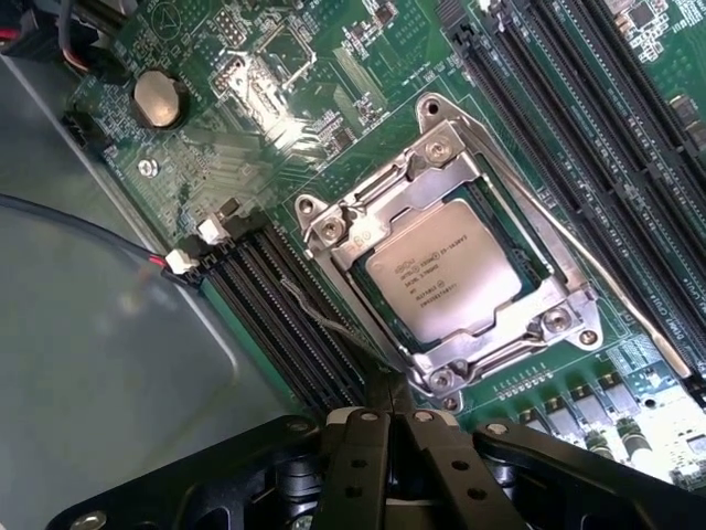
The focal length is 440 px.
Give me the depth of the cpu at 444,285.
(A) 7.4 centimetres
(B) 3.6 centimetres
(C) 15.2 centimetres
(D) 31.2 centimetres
(C) 15.2 centimetres
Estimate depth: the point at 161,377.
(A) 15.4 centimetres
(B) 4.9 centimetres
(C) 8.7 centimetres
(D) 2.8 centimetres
(A) 15.4 centimetres
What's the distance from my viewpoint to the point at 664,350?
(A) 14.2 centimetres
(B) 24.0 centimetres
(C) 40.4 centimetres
(A) 14.2 centimetres
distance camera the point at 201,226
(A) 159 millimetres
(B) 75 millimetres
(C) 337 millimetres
(A) 159 millimetres
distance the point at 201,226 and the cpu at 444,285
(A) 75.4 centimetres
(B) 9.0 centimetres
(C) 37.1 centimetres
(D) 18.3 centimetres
(B) 9.0 centimetres
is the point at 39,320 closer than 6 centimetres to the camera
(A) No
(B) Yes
(A) No
